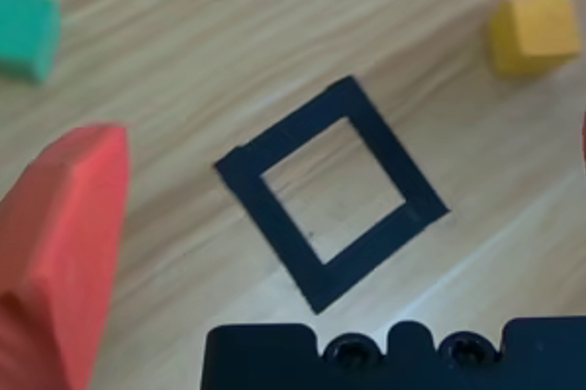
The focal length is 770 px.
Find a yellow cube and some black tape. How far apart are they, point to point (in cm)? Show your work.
Yellow cube: pixel (532, 32), depth ≈ 46.0 cm
Black tape: pixel (322, 283), depth ≈ 43.7 cm
Offset across the image ≈ 19.1 cm
Depth offset = 46.0 - 43.7 = 2.3 cm
Distance = sqrt(offset across the image^2 + depth offset^2) = sqrt(19.1^2 + 2.3^2) = 19.2 cm
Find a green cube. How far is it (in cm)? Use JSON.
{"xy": [8, 36], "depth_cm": 39.9}
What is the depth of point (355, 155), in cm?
46.1
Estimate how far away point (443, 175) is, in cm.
46.8
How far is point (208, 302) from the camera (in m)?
0.423
